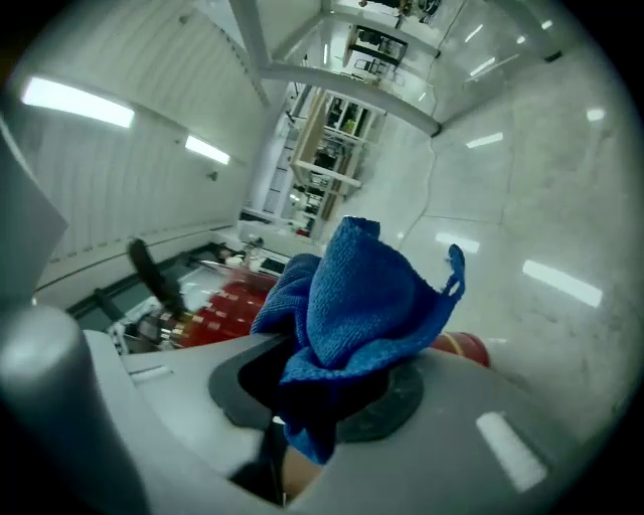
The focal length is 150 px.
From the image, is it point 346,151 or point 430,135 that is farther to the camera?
point 346,151

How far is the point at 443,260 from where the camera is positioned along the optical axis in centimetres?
32.8

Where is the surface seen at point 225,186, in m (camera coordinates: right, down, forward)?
(-2.340, -1.688, 3.275)

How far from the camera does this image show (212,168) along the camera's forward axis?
2543mm

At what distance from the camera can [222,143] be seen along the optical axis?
2405mm

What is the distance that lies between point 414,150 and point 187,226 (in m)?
3.689

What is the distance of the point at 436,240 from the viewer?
368 mm

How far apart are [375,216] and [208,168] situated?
3.379 m

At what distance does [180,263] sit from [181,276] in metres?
0.436

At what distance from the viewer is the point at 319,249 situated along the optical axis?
3160 mm

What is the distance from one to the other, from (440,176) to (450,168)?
0.045 metres

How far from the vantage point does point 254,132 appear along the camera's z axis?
10.254ft

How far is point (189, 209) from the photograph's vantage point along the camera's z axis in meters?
2.401

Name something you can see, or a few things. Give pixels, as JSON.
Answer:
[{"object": "cloth", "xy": [357, 297]}, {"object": "extinguisher", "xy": [217, 308]}]

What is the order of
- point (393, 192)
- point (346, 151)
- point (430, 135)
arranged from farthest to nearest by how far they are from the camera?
point (346, 151)
point (393, 192)
point (430, 135)

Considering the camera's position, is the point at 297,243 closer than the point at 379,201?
No

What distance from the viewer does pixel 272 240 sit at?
122.18 inches

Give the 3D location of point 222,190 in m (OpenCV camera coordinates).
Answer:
(-2.380, -1.564, 3.225)
